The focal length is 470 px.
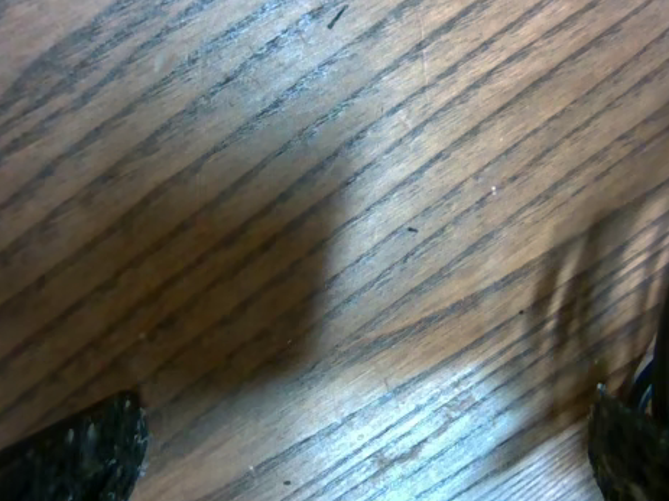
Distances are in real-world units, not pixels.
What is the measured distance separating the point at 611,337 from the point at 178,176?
114 mm

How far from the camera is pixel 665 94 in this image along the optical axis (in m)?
0.111

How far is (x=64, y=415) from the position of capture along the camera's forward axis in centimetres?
9.8

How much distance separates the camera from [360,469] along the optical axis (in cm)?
11.3

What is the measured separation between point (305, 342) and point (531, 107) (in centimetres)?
7.4

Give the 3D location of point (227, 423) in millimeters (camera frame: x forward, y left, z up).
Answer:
(105, 23, -38)

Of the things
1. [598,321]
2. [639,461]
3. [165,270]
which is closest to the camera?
[639,461]

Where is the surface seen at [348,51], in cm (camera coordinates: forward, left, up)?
(9.5, -0.3, 4.1)

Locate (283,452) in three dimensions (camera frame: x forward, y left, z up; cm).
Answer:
(10.8, 1.1, -4.6)

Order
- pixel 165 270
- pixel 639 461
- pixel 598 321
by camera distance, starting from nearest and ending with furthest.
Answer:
pixel 639 461, pixel 165 270, pixel 598 321

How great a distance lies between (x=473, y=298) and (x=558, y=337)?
0.028m

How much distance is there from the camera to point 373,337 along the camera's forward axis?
0.107 metres

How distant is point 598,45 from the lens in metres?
0.105

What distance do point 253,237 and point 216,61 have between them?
0.035 m

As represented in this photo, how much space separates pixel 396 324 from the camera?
4.25 inches

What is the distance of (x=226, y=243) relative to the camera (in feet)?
0.321

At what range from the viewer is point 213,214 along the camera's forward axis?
0.096 meters

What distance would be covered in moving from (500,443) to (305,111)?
9.6 cm

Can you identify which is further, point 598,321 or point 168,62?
point 598,321

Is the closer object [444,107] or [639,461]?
[639,461]

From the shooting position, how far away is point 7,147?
0.288ft

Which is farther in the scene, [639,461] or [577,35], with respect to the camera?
[577,35]

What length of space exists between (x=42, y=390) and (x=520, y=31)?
12.5cm
